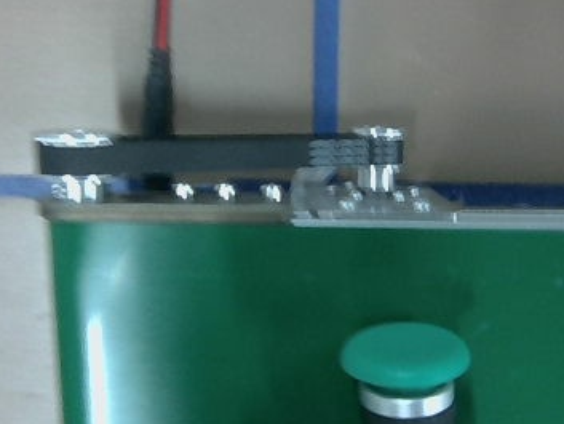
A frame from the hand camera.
- How far away does point <210, 28> sit from the point where this was shot?
- It's roughly 11.7 inches from the lens.
- Give me the range from the camera to point <250, 63>.
- Somewhere near 11.8 inches.
- How far is point <216, 84> from where the picture was taken?
- Around 11.9 inches.
- Depth order question: does point <34, 173> come after point <544, 394> going away from the camera? (Y/N)
- Y
- How far is it from point <34, 173> over to point <210, 28>?
- approx 3.7 inches
- So how far away from us is point <344, 52> in this picture?
- About 11.8 inches.
- distance camera point <213, 45>
- 11.8 inches or so.
